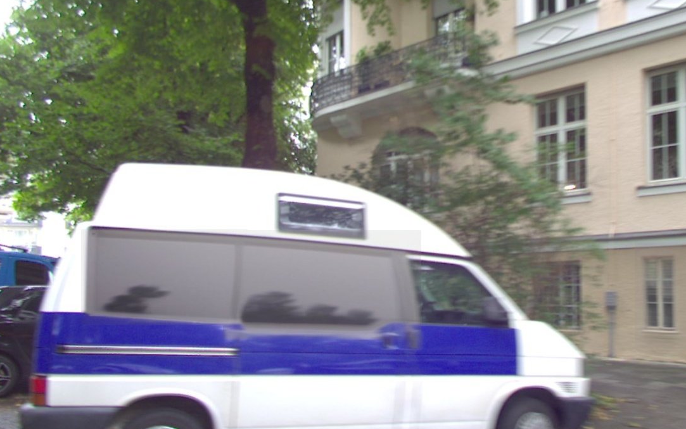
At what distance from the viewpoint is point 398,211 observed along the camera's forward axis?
520cm

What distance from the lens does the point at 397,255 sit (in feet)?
16.5

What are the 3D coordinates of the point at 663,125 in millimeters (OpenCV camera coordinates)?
(6421, -1736, 12131)

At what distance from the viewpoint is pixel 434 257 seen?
514cm

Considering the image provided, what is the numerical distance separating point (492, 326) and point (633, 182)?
8.77 meters

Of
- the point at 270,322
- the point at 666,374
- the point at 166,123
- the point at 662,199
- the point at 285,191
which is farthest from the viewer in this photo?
the point at 166,123

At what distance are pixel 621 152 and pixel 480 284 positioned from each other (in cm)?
891

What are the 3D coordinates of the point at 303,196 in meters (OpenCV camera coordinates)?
(-0.30, -0.13, 5.00)

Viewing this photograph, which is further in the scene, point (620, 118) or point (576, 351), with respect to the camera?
point (620, 118)

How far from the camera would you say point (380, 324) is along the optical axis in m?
4.79

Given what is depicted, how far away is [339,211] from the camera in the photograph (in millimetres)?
6105

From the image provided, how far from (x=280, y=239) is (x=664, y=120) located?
10.4m

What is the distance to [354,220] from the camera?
5.91 meters

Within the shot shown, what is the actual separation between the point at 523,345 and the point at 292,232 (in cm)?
211

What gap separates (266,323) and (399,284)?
1084mm

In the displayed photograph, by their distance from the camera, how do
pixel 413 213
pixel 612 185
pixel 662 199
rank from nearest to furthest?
pixel 413 213 → pixel 662 199 → pixel 612 185

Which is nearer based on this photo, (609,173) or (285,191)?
(285,191)

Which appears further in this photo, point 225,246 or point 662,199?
point 662,199

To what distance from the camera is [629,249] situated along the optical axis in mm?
12196

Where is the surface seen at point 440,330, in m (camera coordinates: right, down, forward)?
(0.78, 0.89, 4.91)

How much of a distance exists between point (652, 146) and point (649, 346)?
3.96 meters

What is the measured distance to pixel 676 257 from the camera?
37.9ft

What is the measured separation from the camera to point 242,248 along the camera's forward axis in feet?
15.4
